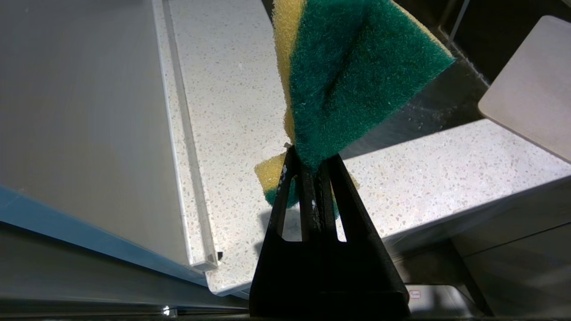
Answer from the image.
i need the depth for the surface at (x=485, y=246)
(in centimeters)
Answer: About 89.0 cm
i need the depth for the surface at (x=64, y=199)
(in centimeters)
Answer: About 11.8 cm
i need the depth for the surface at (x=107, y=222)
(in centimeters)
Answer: About 14.6 cm
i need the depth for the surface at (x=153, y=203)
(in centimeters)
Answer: About 21.5 cm
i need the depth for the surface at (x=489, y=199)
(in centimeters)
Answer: About 32.9 cm
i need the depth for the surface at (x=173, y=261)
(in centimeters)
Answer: About 22.3 cm
